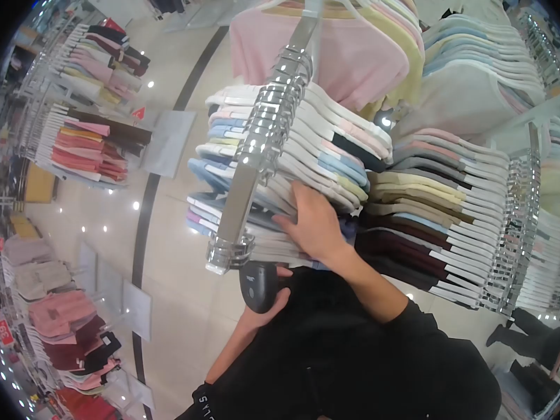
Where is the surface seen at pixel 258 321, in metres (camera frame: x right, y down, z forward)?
(-0.040, 0.201, 0.354)

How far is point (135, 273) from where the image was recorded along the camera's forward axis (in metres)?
1.691

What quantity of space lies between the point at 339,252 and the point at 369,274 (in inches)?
2.69

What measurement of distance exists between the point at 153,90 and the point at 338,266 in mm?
2284

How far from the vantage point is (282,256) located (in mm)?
382

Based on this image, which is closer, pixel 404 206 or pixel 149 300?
pixel 404 206

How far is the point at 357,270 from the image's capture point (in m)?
0.343

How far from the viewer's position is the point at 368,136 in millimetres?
419

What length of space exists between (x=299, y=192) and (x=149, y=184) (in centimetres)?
184.8

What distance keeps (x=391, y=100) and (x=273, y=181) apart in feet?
1.302

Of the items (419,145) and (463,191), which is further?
(419,145)

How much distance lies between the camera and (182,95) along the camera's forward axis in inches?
63.19

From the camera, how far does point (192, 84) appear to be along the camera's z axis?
5.228 ft

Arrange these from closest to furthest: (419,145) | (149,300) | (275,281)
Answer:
(275,281)
(419,145)
(149,300)

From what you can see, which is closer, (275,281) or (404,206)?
(275,281)

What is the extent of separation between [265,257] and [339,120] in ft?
0.980

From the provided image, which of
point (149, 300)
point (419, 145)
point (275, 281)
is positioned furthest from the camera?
point (149, 300)

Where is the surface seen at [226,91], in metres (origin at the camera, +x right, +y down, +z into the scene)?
(-0.127, -0.280, 0.443)

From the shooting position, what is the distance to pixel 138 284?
5.456 feet

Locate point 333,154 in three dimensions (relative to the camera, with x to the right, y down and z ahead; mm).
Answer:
(102, -108, 399)

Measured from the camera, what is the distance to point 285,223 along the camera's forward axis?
1.250ft

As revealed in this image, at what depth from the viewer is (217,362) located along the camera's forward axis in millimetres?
366

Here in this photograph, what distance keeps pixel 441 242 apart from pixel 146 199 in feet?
6.933
